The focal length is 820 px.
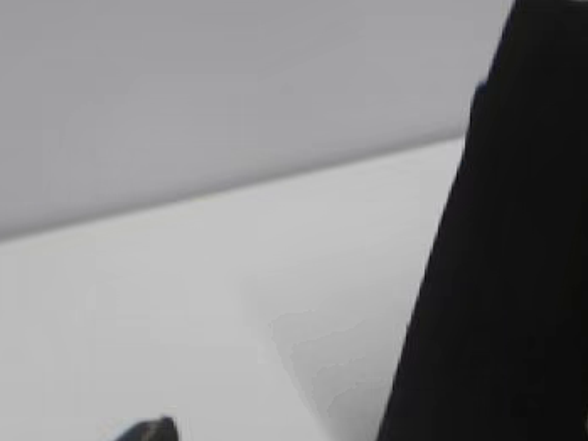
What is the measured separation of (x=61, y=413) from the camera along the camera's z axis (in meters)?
0.374

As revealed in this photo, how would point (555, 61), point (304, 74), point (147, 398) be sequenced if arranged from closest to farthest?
1. point (555, 61)
2. point (147, 398)
3. point (304, 74)

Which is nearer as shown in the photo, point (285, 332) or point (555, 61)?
point (555, 61)

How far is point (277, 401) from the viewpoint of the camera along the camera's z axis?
0.384 meters

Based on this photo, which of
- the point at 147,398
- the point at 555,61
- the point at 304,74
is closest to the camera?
the point at 555,61

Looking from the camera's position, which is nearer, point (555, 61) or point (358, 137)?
point (555, 61)

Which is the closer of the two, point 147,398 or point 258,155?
point 147,398

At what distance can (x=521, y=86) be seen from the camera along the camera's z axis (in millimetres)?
246

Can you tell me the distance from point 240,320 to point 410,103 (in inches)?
9.04

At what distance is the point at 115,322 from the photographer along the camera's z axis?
1.404 feet

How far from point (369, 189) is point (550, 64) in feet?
1.024

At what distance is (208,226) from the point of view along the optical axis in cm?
50.7

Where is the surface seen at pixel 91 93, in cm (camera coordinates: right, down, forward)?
(-10.9, -6.8, 46.6)

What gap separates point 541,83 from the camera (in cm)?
24.2

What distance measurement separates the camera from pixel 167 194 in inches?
20.90

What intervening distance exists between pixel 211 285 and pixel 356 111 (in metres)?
0.176

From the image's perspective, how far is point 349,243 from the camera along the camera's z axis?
0.497 meters

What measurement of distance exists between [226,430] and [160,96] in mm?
209

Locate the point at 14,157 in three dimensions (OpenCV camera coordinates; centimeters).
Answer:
(-15.0, -3.4, 46.8)

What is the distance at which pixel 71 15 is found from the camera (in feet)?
1.448

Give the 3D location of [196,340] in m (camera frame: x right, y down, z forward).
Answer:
(-0.049, 0.060, 0.417)

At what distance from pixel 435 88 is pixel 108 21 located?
239 mm

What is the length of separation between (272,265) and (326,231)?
1.89 inches
